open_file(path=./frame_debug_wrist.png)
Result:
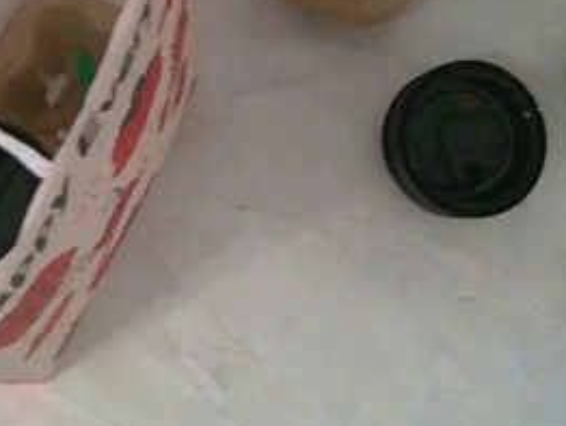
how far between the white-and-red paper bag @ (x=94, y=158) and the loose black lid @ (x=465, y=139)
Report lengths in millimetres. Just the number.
281
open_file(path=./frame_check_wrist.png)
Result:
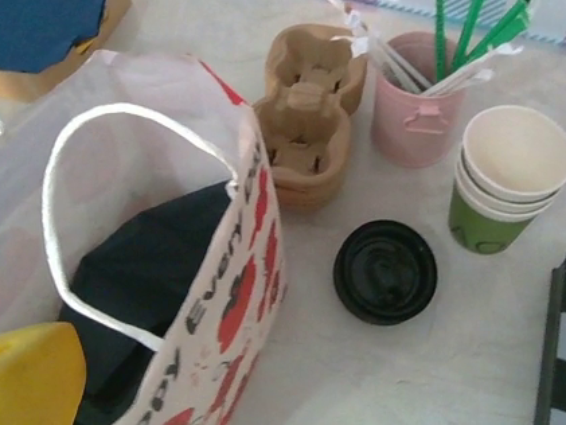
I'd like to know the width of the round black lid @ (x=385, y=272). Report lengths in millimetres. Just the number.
94
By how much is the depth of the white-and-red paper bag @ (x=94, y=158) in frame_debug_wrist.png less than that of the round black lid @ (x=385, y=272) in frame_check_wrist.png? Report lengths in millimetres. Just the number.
190
